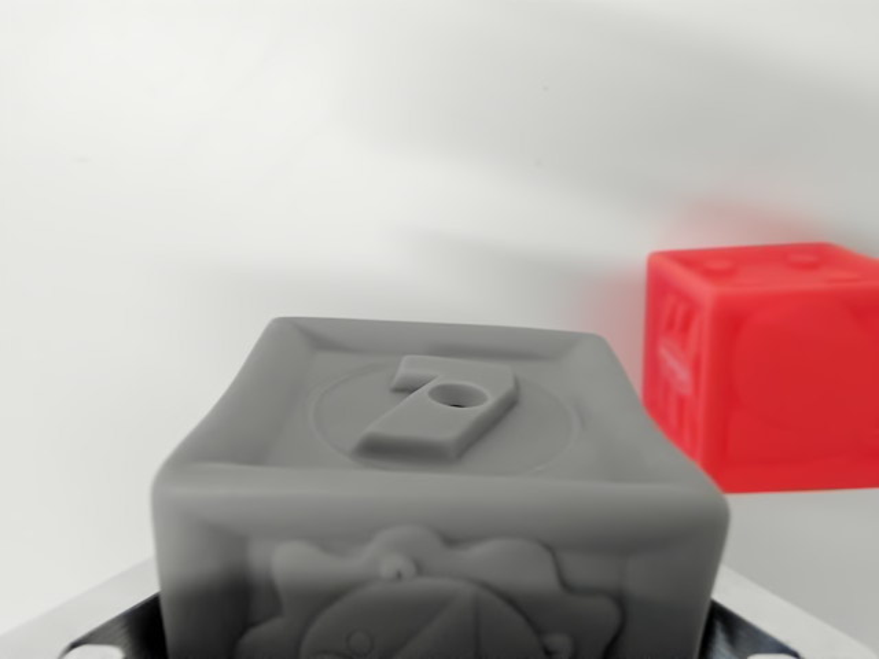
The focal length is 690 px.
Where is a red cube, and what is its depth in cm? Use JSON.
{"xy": [761, 337], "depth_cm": 16.6}
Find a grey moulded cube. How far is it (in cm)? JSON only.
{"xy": [416, 490], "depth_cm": 7.0}
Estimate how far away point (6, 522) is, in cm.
23.8
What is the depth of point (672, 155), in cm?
20.3
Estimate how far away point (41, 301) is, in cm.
21.6
